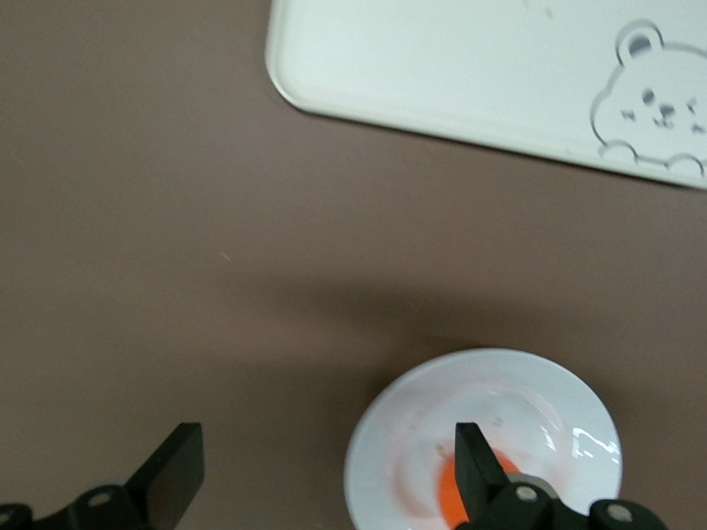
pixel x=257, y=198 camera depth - 33.9 centimetres
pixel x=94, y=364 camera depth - 35.9 centimetres
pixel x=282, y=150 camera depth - 33.3 centimetres
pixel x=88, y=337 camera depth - 35.5 centimetres
